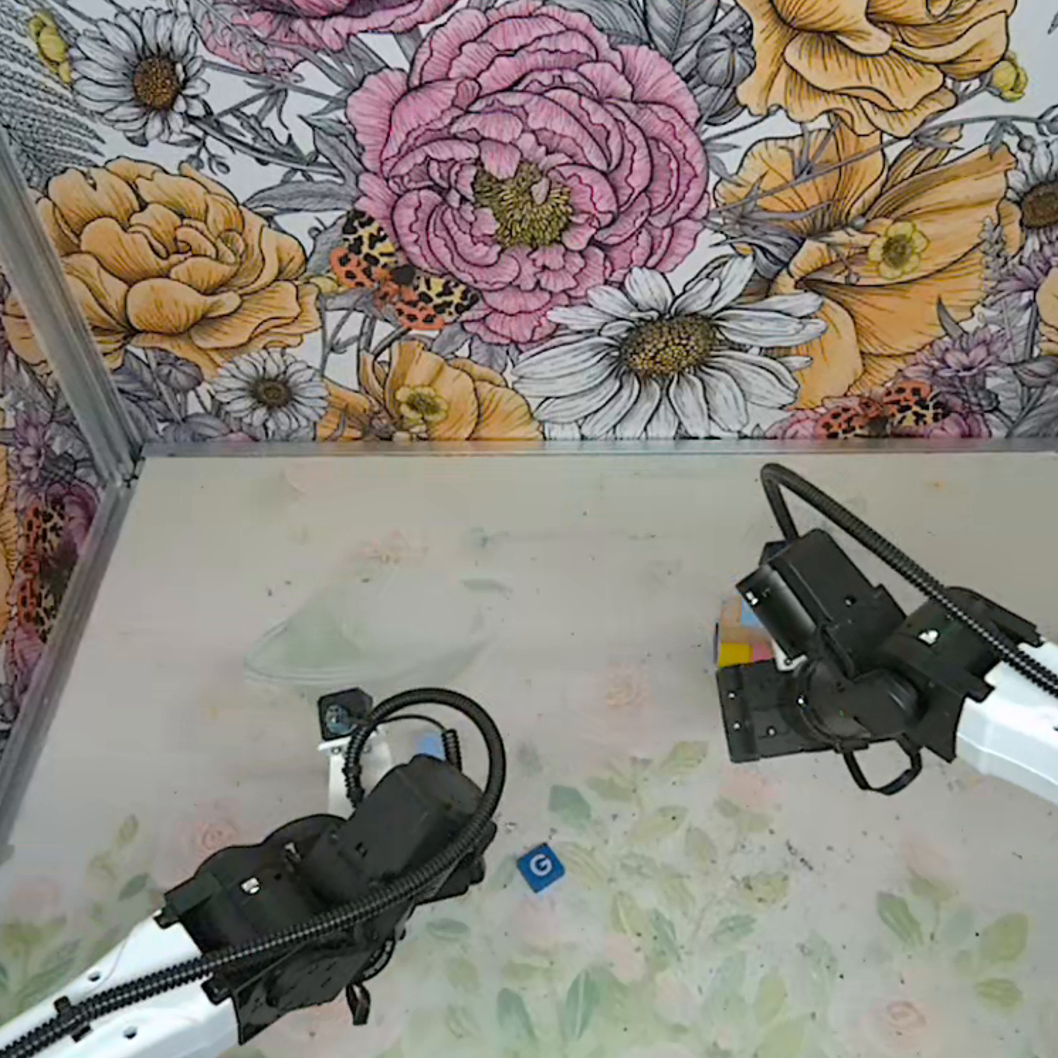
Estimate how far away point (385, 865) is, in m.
0.573
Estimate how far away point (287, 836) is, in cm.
59.5
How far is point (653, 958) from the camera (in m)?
0.871
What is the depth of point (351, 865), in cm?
58.0
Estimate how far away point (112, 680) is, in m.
1.051
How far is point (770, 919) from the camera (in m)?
0.895
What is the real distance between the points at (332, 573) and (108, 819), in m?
0.320
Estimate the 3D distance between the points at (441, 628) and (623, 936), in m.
0.359
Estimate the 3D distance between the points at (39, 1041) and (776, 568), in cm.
43.7
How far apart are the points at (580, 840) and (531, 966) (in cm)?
11.4
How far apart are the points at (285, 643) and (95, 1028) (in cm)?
61.6
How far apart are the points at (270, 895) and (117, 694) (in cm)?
57.2
